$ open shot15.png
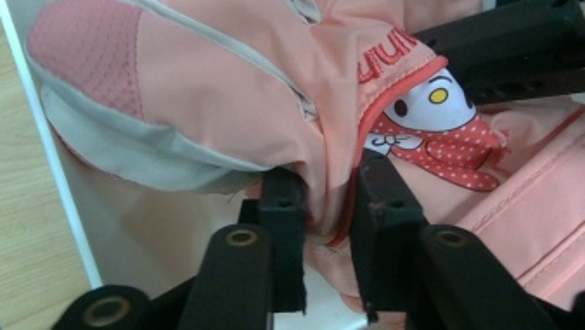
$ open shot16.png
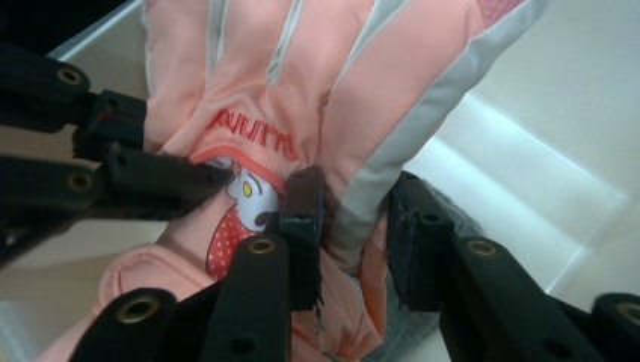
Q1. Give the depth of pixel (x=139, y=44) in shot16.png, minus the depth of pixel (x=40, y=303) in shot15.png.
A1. -0.081 metres

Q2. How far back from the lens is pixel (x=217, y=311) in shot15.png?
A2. 0.053 metres

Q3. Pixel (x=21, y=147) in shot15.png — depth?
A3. 0.218 metres

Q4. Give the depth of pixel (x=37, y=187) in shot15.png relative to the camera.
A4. 0.215 metres

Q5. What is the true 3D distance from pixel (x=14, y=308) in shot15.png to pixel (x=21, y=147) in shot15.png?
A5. 0.091 metres

